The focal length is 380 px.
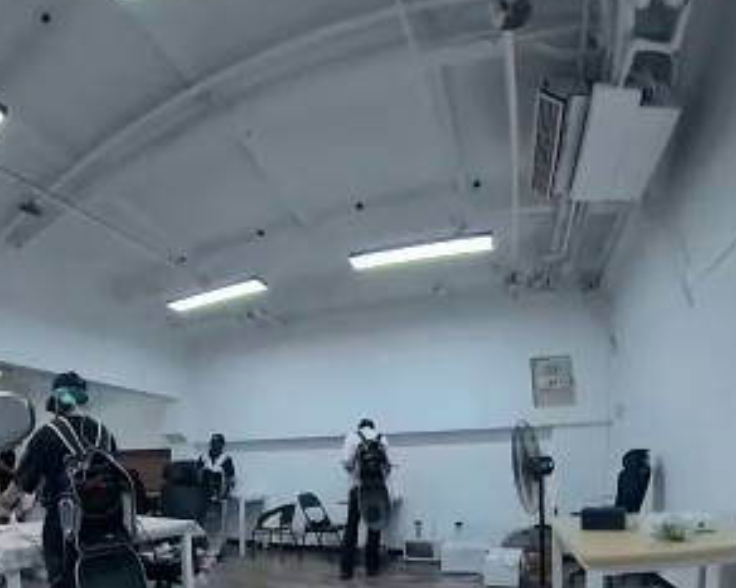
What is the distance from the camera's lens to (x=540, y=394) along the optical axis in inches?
158.08

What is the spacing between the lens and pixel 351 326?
5038mm

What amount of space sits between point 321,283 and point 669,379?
3.90 metres

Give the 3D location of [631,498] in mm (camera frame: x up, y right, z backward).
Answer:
(-1515, 2184, -2373)

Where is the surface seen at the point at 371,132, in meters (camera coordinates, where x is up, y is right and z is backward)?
(1.255, 0.023, -3.047)

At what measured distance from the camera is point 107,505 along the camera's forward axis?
4.296ft

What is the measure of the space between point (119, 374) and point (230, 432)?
5.647ft

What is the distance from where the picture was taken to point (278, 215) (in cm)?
390.5

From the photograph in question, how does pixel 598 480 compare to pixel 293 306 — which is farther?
pixel 293 306

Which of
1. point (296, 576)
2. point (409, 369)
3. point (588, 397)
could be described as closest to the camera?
point (296, 576)

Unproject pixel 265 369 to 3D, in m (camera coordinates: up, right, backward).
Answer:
(-1.013, -1.445, -5.220)

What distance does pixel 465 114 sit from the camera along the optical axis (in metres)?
2.85

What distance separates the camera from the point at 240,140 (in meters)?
3.05

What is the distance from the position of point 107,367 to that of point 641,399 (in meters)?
6.06

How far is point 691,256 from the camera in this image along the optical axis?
7.132 feet

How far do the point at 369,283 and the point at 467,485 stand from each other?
275.7cm

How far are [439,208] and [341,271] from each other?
152.1 cm

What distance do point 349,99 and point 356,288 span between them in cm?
252.3

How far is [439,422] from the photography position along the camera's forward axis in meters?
4.26

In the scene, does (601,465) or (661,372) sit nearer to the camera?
(661,372)

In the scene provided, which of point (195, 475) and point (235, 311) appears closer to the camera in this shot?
point (195, 475)

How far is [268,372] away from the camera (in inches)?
204.41

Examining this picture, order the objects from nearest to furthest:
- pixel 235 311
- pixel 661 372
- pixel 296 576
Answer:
pixel 661 372, pixel 296 576, pixel 235 311
